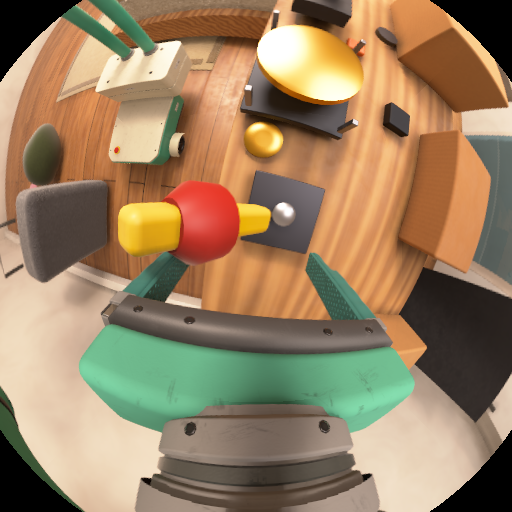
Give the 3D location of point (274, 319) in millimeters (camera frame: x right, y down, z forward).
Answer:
(8, 27, 77)

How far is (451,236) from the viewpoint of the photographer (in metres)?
0.218

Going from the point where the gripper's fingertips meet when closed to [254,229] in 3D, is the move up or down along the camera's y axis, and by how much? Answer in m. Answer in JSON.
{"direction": "up", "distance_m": 0.023}

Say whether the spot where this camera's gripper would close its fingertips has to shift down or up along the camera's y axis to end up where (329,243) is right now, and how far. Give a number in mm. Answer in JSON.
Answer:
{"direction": "up", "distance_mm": 24}

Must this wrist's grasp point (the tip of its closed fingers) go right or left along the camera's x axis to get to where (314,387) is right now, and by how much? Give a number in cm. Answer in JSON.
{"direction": "right", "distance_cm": 2.2}

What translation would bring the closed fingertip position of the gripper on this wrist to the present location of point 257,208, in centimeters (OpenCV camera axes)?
(0.5, -4.4, -3.4)

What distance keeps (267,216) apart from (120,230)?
0.138 m

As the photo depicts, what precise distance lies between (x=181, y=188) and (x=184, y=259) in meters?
0.047

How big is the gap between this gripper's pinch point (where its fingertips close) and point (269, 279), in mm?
187

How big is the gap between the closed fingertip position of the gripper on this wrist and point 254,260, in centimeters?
16.1

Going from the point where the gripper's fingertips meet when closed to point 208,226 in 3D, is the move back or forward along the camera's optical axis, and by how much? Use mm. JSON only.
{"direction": "back", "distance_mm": 103}

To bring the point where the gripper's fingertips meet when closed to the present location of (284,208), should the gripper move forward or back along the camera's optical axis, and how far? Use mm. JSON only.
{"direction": "forward", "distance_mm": 74}

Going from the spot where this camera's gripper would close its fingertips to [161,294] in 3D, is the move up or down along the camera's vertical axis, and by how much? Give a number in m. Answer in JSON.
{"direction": "down", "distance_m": 0.028}

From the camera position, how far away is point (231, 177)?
309mm

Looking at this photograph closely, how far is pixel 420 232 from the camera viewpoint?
27.8 centimetres

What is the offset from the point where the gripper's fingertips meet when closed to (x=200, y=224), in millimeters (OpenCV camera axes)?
(-28, -16, -105)

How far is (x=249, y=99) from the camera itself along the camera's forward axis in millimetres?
196

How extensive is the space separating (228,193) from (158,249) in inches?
2.35

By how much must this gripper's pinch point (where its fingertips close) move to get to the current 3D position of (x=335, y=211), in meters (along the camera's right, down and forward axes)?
(0.159, -0.085, 0.126)

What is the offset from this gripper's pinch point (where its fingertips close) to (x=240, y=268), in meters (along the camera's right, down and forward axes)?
(-0.027, 0.027, 0.167)
